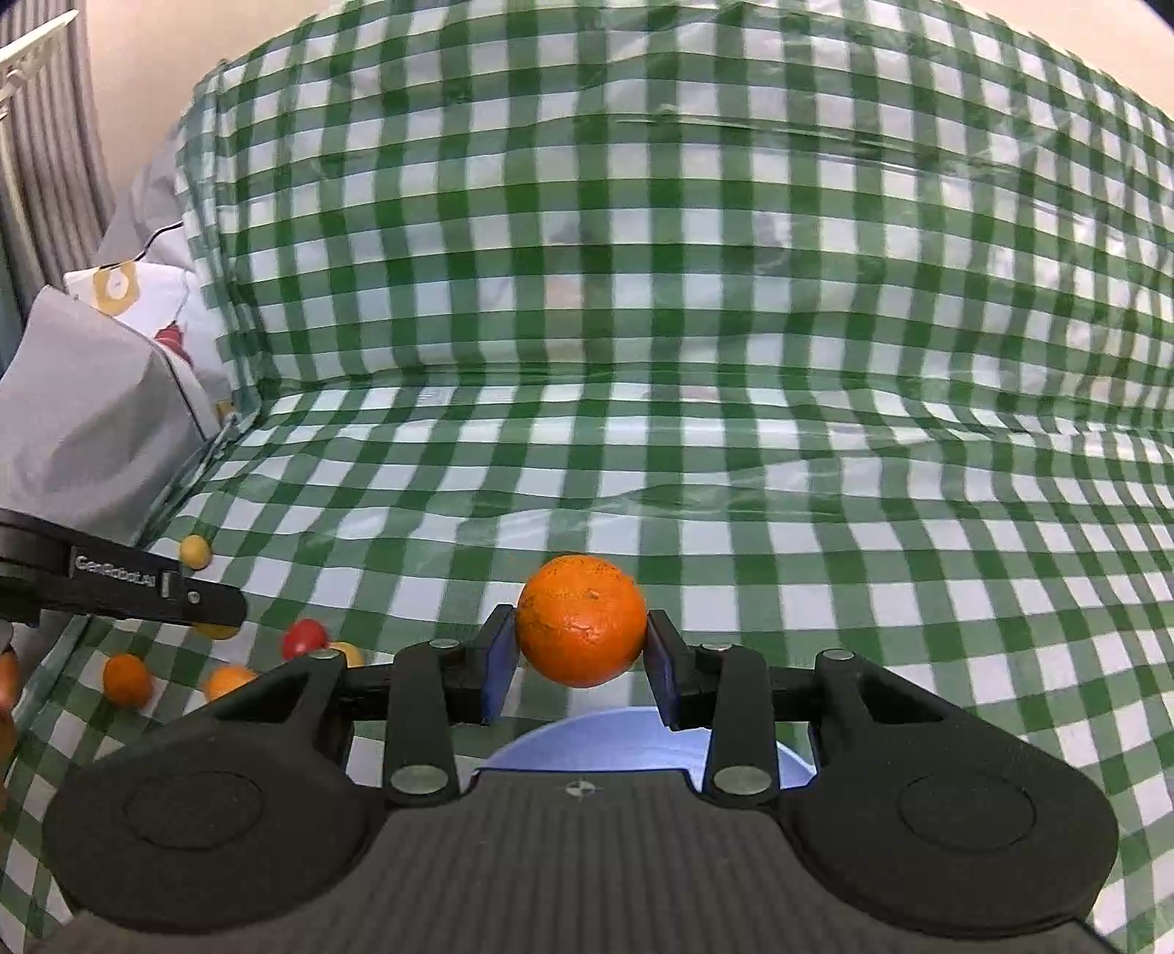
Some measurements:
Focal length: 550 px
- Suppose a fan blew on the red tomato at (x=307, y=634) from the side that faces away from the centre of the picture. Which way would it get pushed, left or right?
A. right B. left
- A
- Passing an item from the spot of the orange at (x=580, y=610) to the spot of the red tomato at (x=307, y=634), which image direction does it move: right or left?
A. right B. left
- B
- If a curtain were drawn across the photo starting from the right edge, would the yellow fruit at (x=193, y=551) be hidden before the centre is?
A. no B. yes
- A
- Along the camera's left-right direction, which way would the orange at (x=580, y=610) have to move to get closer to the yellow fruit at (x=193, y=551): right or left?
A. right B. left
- B
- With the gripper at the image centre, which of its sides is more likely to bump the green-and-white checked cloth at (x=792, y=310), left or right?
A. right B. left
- A
